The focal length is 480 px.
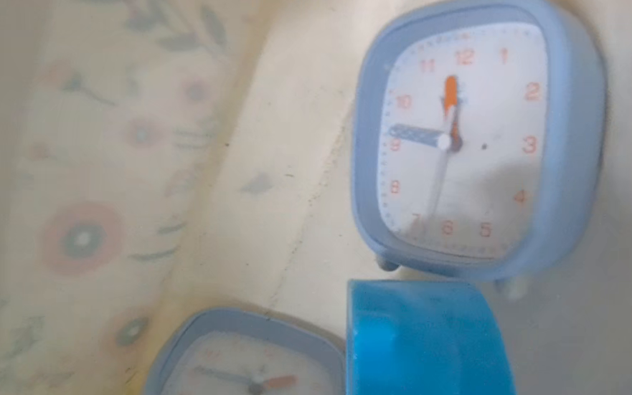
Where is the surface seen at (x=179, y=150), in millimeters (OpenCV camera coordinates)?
(-55, -16, 213)

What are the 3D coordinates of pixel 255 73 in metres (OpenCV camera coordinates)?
(-0.024, -0.048, 0.223)

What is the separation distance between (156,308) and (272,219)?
7.1 centimetres

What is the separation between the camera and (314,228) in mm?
246

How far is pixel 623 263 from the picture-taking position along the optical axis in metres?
0.155

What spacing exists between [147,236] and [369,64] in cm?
11.7

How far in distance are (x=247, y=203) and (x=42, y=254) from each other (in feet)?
0.295

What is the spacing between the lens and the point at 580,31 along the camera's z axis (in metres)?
0.162

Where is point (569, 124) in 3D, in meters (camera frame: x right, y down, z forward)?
(0.083, -0.022, 0.151)

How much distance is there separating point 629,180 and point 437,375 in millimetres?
116

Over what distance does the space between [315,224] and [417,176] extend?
7.0 centimetres

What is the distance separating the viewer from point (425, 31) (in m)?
0.194

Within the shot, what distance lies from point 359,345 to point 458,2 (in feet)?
0.438

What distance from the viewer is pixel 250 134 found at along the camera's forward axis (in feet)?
0.766

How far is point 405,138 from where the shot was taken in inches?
7.88

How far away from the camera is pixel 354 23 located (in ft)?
0.725

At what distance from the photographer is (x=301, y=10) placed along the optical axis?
217mm

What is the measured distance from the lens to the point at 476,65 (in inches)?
7.06
